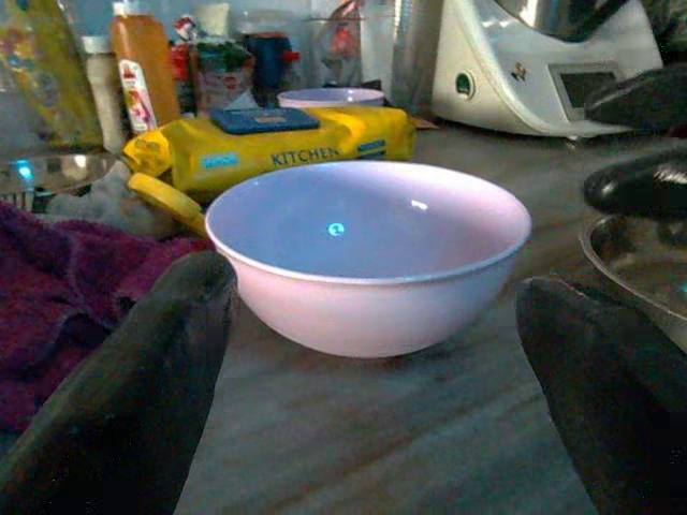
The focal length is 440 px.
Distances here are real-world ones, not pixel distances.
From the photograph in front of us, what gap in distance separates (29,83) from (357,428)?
561 mm

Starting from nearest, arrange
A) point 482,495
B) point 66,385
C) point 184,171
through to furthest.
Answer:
point 66,385 → point 482,495 → point 184,171

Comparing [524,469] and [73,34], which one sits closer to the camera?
[524,469]

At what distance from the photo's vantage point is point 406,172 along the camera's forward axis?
256mm

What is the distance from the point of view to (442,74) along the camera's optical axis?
65.3 cm

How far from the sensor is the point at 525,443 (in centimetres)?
16.0

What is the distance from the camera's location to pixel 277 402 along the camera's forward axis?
179mm

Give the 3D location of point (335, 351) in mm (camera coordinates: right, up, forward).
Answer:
(-5, -37, 171)

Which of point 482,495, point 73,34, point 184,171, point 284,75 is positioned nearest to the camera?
point 482,495

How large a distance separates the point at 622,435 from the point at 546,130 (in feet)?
1.778

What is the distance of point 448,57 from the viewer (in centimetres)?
62.4

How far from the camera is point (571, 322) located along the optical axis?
3.10 inches

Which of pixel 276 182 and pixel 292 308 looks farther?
pixel 276 182

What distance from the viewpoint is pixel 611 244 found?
264 millimetres

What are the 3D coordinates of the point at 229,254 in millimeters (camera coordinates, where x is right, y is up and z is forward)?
(-44, 2, 160)

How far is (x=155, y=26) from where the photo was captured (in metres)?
0.425

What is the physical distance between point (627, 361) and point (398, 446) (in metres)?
0.111

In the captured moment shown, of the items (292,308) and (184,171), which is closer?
(292,308)

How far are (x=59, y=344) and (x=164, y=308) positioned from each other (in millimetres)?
147

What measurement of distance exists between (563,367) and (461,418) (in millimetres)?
98

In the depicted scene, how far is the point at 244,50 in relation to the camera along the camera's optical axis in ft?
1.744

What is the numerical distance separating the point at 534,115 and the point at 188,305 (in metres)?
0.553

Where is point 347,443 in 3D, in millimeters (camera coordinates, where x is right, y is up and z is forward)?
(0, -69, 161)
